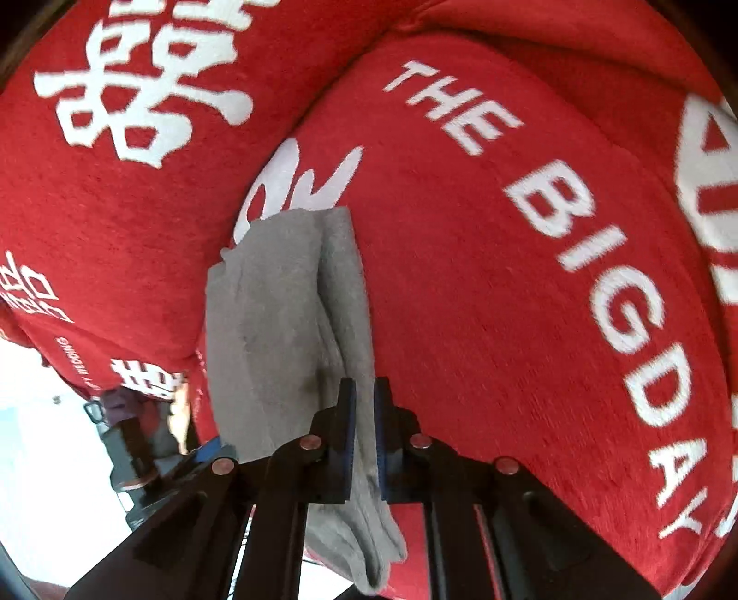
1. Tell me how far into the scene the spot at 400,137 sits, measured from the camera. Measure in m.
0.144m.
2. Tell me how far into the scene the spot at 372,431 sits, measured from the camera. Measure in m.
0.149m.
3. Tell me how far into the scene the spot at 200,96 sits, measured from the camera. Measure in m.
0.134m.
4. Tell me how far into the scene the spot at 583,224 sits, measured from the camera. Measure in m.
0.088m.
